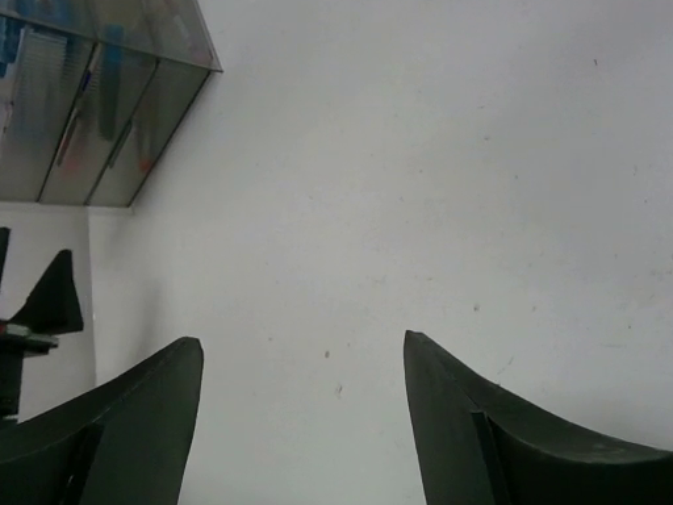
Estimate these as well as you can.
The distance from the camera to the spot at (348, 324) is 35.0 cm.
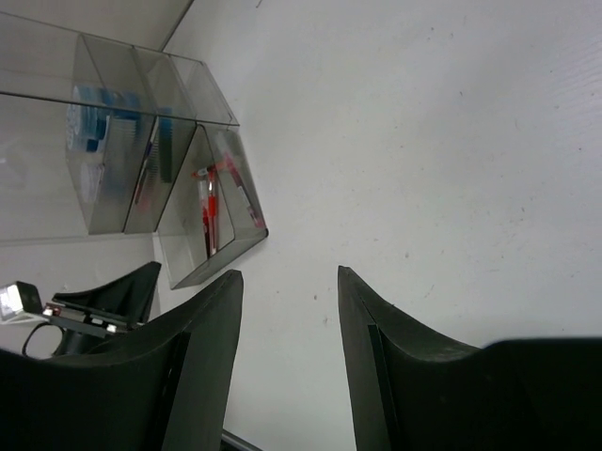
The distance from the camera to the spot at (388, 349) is 7.0 cm.
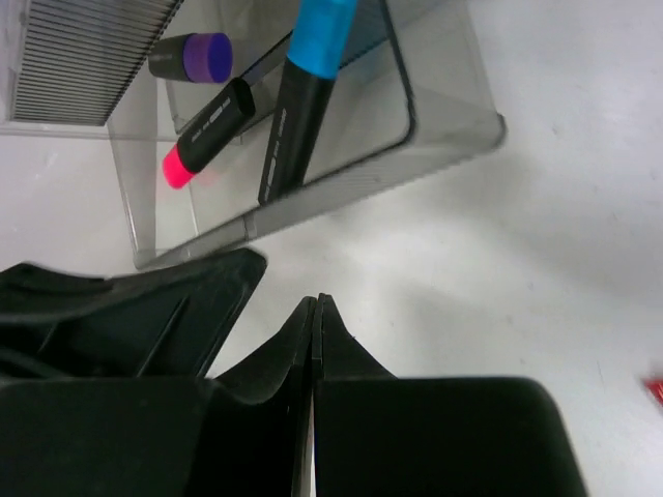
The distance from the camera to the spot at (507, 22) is 17.2 cm.
